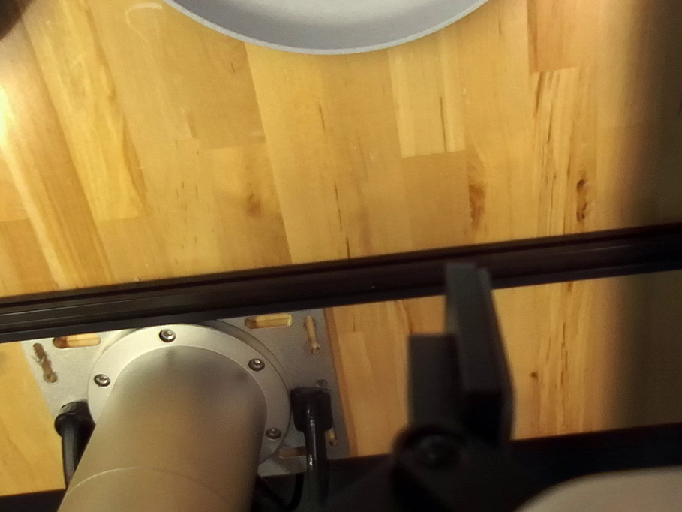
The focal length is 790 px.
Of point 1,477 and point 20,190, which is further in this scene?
point 1,477

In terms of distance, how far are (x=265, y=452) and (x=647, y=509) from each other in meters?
0.47

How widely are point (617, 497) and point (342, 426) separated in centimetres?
46.2

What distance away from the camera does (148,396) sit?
43.4cm

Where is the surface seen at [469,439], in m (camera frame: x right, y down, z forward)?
(0.017, 0.024, 0.102)

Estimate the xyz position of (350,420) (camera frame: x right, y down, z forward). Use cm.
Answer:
(0.7, 10.9, 52.3)

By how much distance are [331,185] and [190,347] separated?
5.07 inches

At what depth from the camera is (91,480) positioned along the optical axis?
0.39 m

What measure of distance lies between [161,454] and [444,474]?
0.32 m

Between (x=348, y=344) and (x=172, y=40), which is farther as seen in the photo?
(x=348, y=344)

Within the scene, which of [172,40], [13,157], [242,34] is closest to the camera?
[242,34]

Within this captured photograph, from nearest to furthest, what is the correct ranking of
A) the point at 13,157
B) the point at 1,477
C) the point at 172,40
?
the point at 172,40, the point at 13,157, the point at 1,477

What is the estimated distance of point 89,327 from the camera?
1.563ft

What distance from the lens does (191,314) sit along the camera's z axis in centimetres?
48.0

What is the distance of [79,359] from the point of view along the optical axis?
1.642 feet

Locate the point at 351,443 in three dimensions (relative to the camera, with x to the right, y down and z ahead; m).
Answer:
(0.007, 0.127, 0.533)

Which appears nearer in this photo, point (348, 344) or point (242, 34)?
point (242, 34)

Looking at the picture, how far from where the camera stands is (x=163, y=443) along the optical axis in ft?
1.31

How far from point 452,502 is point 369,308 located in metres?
0.39

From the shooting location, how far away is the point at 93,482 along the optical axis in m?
0.39

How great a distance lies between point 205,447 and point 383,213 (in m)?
0.16

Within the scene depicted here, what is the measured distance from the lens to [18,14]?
40.9 cm

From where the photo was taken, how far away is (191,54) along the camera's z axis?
1.361ft
